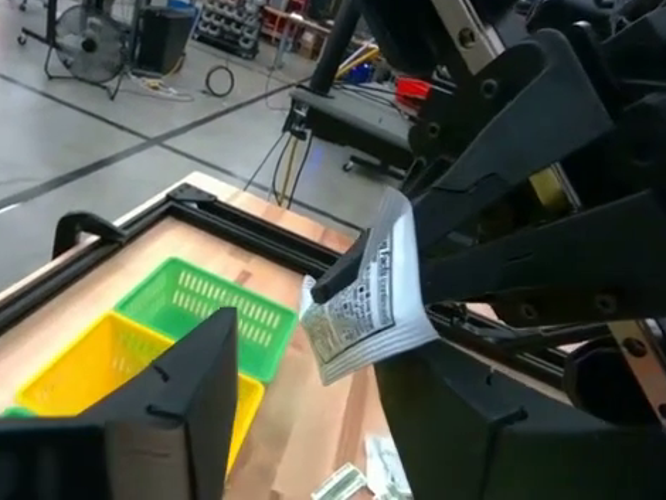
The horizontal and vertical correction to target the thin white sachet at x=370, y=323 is 1 centimeter right and 1 centimeter up.
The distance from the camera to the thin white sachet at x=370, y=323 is 9 centimeters.
